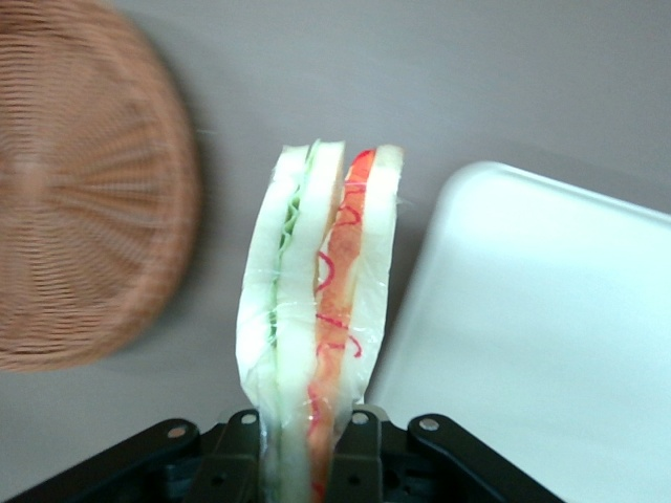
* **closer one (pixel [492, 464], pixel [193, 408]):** pixel [492, 464]
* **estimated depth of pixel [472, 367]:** 0.330 m
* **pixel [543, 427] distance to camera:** 0.334 m
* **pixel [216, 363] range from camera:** 0.357 m
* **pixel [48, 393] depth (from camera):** 0.384 m
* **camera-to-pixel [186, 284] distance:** 0.342 m
